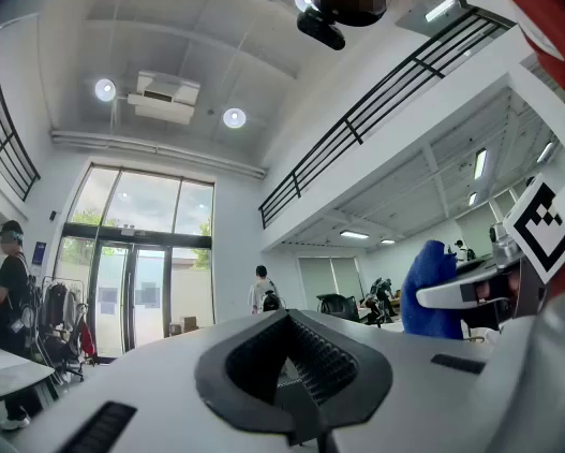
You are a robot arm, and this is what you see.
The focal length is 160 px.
the depth at the spot at (x=165, y=259) (feet)?
About 9.8 ft.
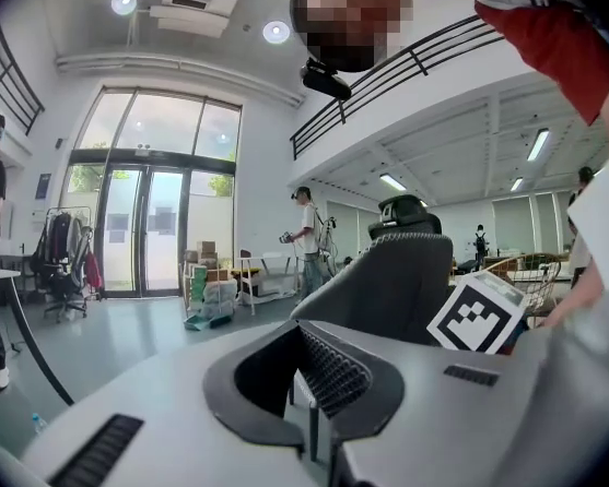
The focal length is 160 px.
the depth at the spot at (x=180, y=263) (feet)?
About 8.3 ft.
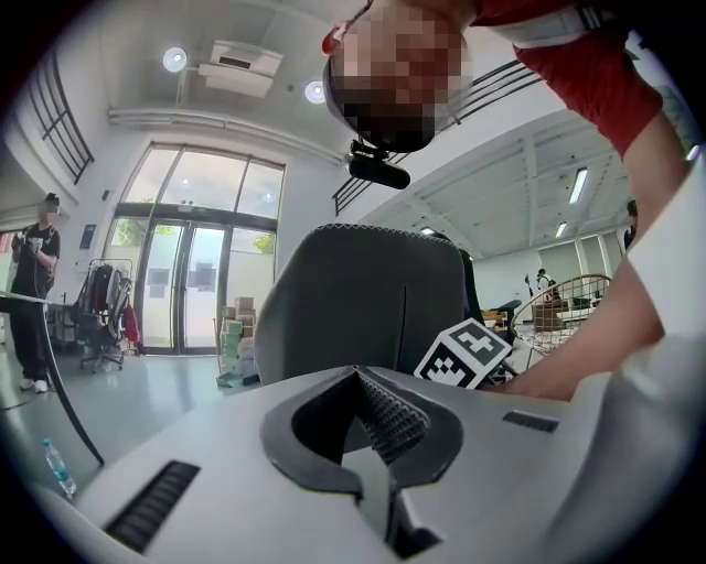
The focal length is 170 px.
the depth at the spot at (x=427, y=331) (feet)?
About 0.8 ft.
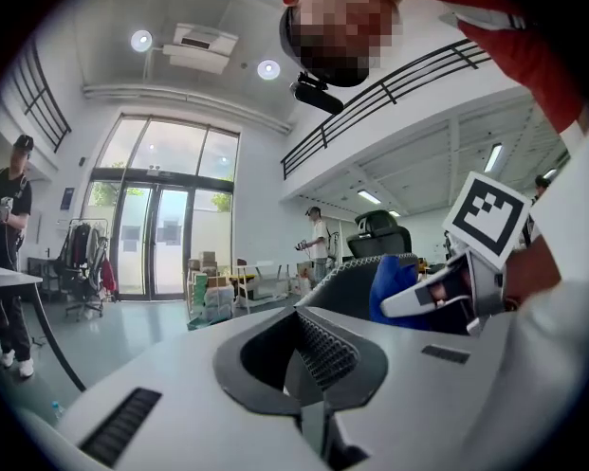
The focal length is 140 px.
the depth at the spot at (x=228, y=183) (feet)?
About 10.6 ft.
